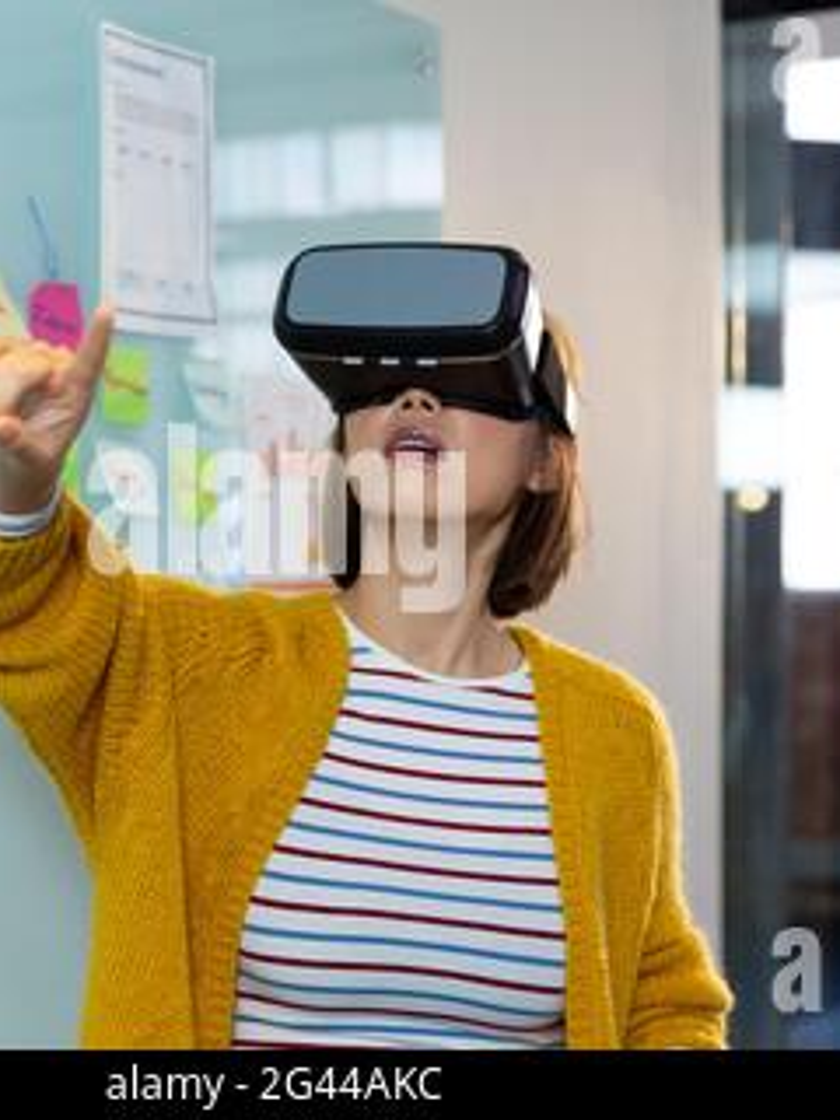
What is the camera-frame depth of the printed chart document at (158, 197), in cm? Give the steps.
Opposite edges: (154, 38), (160, 334)
Real size across the view ≈ 26.6 cm
Apparent size = √((160 − 154)² + (334 − 38)²) = 296 px
Focal length ≈ 2080 px
Depth = focal length × real size / apparent size = 2080 × 26.6 / 296 = 186.9 cm
